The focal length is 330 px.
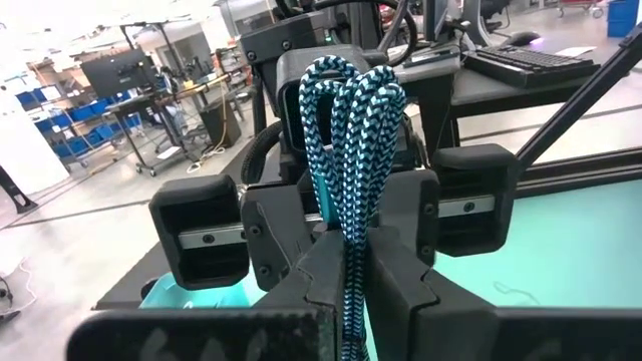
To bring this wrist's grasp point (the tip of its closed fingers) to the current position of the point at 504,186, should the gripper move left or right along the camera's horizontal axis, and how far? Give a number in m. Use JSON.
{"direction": "right", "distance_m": 0.085}

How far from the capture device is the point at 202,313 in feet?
0.114

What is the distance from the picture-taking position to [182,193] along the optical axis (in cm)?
16.0

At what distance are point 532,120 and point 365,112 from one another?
2.987 metres

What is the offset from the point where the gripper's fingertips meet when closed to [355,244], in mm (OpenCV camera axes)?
(-1, -2, -17)

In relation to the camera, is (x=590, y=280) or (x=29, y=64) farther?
(x=29, y=64)

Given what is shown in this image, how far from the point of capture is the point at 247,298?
47.5cm

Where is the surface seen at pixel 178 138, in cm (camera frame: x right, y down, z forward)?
(-187.6, -57.4, 416.5)

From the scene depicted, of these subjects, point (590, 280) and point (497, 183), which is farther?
point (590, 280)

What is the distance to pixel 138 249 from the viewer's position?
8.382ft

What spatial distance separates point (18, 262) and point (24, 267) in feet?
0.367

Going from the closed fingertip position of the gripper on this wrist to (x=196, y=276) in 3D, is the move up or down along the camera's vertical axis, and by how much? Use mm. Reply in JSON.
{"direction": "down", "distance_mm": 33}

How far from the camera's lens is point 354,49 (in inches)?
6.89

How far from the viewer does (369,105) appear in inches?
3.24

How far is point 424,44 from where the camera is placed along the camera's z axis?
3.421 ft

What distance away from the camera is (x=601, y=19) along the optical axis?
12.022 ft

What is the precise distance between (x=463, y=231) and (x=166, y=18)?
557.8cm

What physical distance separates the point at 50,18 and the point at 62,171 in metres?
2.155

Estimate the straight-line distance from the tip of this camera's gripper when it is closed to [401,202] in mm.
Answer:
50

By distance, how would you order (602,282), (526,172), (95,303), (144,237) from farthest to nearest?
(144,237), (95,303), (526,172), (602,282)

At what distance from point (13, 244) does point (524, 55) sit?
465.5cm

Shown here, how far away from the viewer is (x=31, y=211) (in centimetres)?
422.0

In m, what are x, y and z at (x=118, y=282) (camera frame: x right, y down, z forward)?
(-1.409, 0.679, 2.212)

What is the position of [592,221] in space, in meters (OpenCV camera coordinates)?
(0.348, 0.049, 0.416)

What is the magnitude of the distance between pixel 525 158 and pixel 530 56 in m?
0.481

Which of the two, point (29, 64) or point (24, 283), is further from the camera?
point (29, 64)

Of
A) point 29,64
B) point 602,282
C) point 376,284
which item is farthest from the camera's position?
point 29,64
